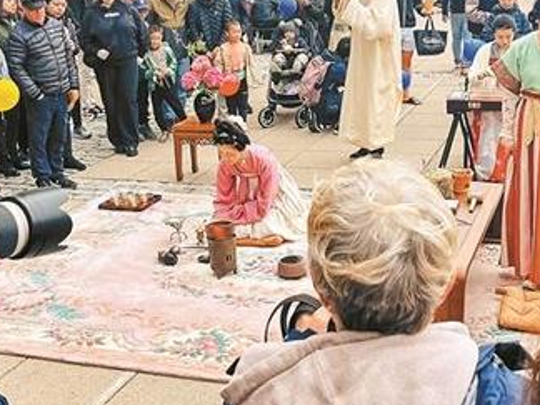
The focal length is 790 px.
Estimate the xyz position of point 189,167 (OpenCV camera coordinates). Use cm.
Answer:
(-78, -34, 760)

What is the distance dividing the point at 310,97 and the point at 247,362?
7.49 m

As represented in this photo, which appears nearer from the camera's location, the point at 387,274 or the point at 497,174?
the point at 387,274

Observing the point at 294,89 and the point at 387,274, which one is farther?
the point at 294,89

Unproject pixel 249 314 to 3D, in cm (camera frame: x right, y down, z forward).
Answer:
(-12, 61, 445)

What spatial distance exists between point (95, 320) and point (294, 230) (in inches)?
64.8

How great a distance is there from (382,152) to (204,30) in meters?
2.98

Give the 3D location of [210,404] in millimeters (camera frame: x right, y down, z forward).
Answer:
(-266, 891, 3613)

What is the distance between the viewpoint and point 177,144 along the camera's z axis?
7.00 m

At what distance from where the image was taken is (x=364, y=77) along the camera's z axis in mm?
6840

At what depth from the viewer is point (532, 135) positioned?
14.2ft

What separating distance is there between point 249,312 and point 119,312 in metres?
0.75

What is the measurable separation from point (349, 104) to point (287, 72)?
2.41 meters

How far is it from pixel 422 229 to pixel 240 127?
3.79m

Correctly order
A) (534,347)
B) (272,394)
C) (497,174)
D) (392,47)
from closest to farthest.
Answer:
(272,394) < (534,347) < (497,174) < (392,47)

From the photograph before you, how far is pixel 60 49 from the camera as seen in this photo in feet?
22.2

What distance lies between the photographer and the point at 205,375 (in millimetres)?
3819

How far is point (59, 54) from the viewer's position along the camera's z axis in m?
6.73

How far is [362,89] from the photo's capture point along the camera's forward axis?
271 inches

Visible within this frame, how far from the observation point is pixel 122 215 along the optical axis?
617 centimetres

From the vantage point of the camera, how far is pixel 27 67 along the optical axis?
6.65 m

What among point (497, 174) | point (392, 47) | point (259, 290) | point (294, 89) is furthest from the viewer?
point (294, 89)

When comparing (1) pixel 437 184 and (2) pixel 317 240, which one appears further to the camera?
(1) pixel 437 184
